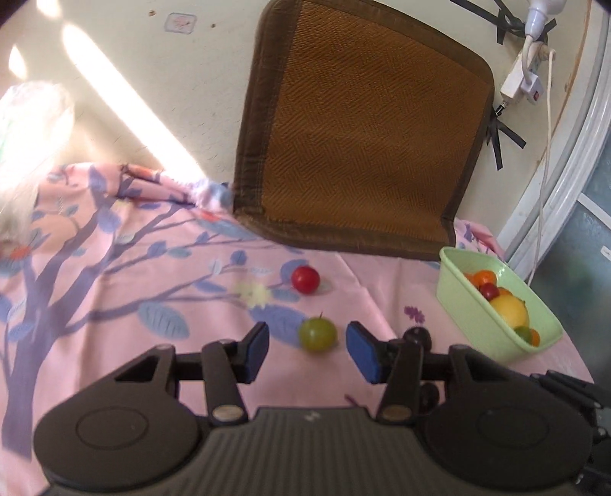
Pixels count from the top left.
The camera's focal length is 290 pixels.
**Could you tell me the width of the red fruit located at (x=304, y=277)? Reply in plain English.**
About 25 mm across.

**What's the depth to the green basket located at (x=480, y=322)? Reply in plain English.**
About 254 mm.

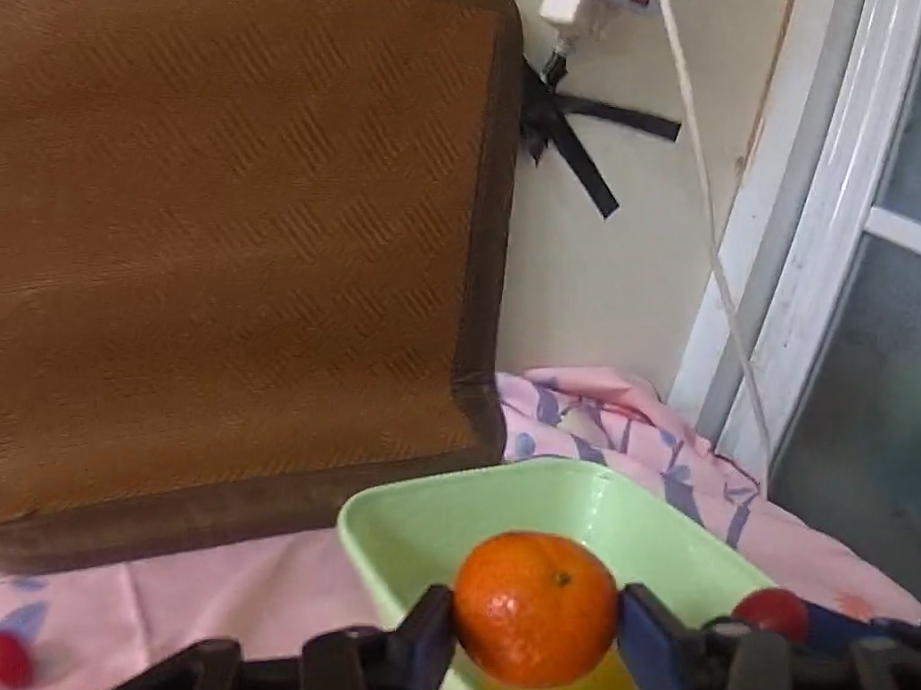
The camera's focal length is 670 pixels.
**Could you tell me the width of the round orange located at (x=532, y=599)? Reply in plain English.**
About 36 mm across.

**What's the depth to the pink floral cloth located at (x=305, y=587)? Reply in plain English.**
About 305 mm.

